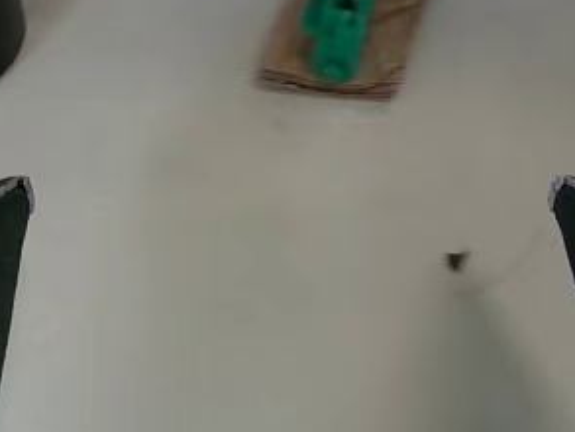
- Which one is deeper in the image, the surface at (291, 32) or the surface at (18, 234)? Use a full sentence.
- Between the surface at (291, 32) and the surface at (18, 234), the one that lies farther from the camera is the surface at (291, 32).
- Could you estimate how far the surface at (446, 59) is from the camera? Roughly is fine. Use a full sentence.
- The surface at (446, 59) has a depth from the camera of 158 mm.
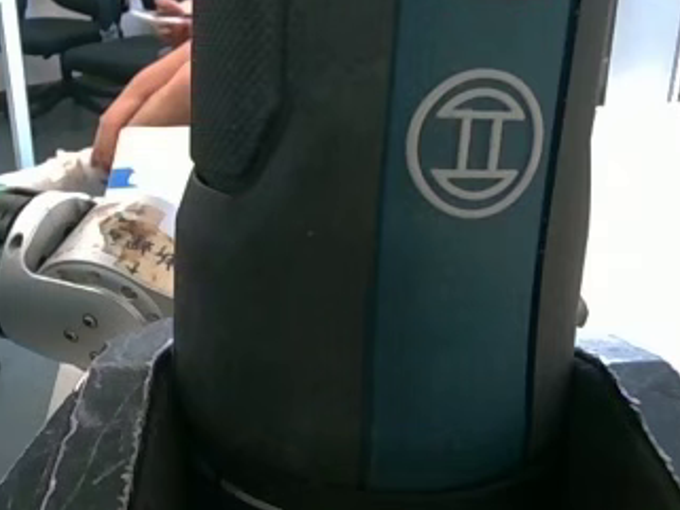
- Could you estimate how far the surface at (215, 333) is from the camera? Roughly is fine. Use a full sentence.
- The surface at (215, 333) has a depth from the camera of 73 mm.
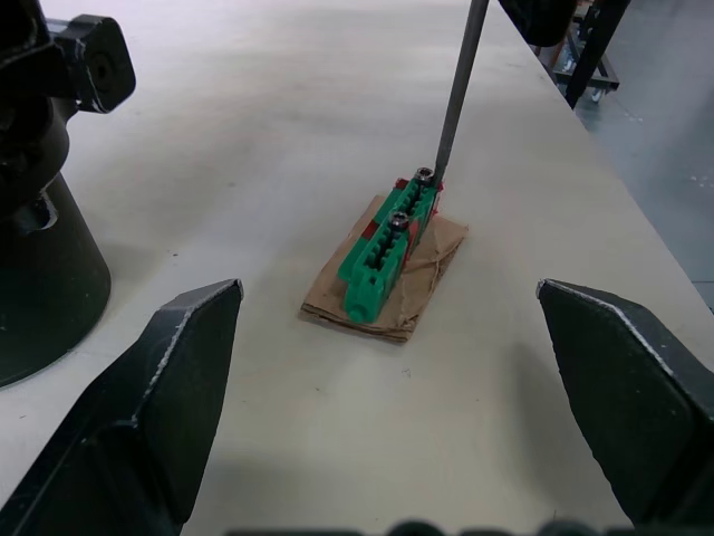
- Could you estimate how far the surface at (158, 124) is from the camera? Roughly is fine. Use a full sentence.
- The surface at (158, 124) has a depth from the camera of 166 mm.
